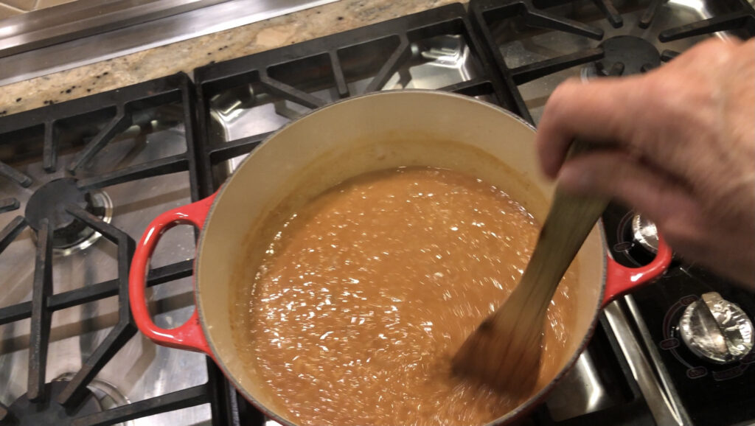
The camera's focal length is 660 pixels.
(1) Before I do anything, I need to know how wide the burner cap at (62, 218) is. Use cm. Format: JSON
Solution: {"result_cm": 6.4}
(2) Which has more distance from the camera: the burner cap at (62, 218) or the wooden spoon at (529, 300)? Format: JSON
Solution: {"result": "burner cap"}
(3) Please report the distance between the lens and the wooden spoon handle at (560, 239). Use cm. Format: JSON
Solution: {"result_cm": 34.5}
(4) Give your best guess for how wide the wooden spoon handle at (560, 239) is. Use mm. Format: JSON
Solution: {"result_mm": 22}
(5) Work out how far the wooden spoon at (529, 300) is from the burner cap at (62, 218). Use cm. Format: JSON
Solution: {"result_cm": 34.7}
